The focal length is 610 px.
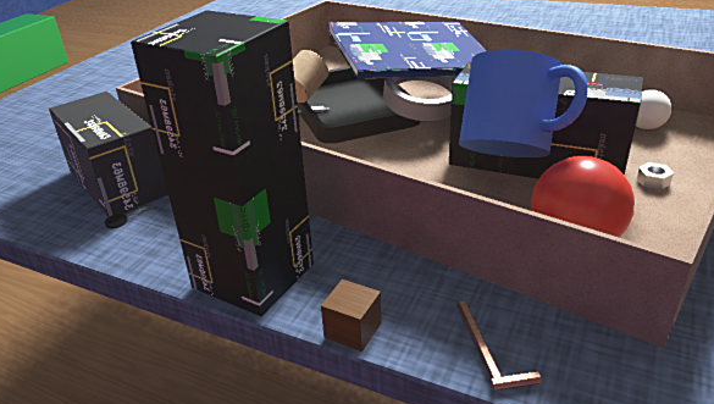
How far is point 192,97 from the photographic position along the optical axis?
387 mm

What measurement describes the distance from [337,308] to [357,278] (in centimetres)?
7.7

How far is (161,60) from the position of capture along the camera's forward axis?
38.4 cm

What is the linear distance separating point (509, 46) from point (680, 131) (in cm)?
23.7

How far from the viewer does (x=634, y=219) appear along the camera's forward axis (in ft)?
1.834

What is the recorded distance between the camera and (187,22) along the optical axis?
1.373 feet

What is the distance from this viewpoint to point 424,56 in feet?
2.364

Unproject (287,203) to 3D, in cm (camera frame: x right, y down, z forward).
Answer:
(-5.4, 0.1, 46.5)

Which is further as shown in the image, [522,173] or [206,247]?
[522,173]

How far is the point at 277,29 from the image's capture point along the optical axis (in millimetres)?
403

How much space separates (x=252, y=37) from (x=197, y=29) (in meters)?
0.046

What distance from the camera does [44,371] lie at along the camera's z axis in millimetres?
1258

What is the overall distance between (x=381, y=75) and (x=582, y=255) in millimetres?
333

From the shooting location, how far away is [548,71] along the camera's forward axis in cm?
53.5

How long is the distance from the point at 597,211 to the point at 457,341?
0.147 meters

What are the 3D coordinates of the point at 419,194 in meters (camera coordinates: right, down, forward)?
(0.050, -0.006, 0.499)

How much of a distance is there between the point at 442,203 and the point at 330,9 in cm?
57.3

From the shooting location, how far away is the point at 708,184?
601 millimetres

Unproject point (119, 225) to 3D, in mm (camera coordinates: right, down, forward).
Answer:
(-233, 23, 585)
